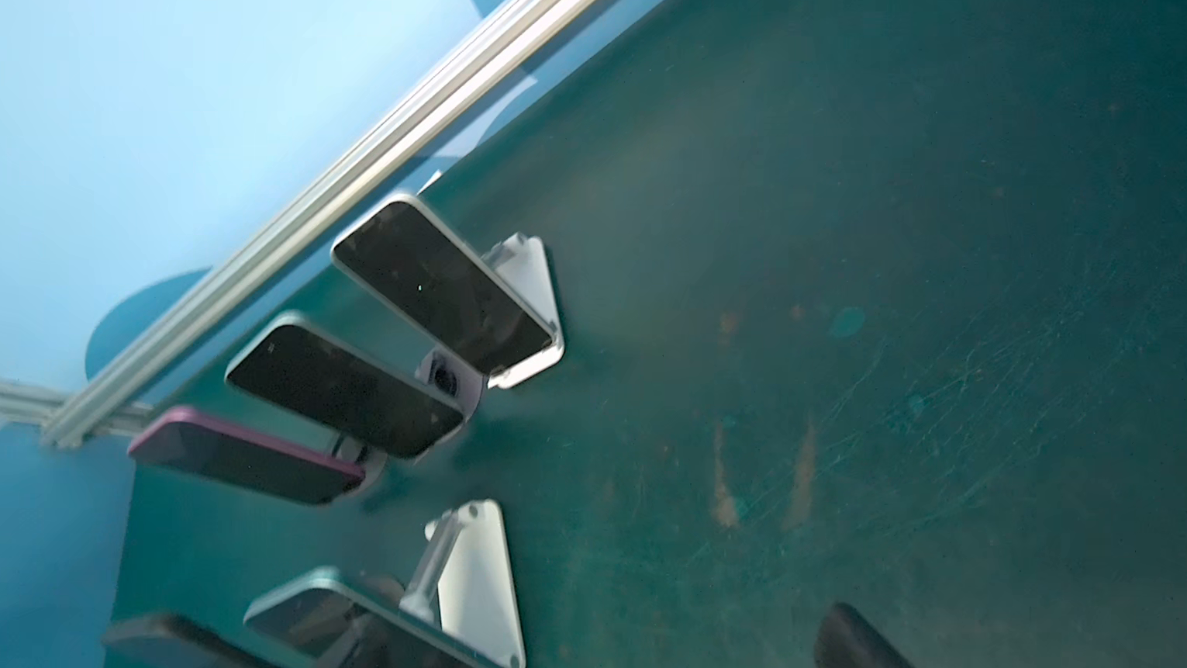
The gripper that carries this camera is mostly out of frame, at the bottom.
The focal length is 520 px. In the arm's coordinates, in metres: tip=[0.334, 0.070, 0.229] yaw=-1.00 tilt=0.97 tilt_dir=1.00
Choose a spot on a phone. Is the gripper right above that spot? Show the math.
Phone: at (194, 444)
Spot straight below the gripper: (812, 588)
Offset right in the picture ≈ -0.367 m
Offset up in the picture ≈ 0.085 m
Picture right, in the arm's axes = (cos(yaw), sin(yaw)) = (cos(-1.00), sin(-1.00)) = (0.540, -0.841)
Picture up, in the arm's axes = (-sin(yaw), cos(yaw)) = (0.841, 0.540)
Move = offset right × picture right + offset up × picture up = -0.367 × (0.540, -0.841) + 0.085 × (0.841, 0.540) = (-0.127, 0.355) m
Target = tip + move = (0.334, 0.070) + (-0.127, 0.355) = (0.207, 0.425) m
Distance to move = √((-0.127)² + 0.355²) = 0.377 m
Lined up (within 0.02 m)? 0.377 ≥ 0.02, so no
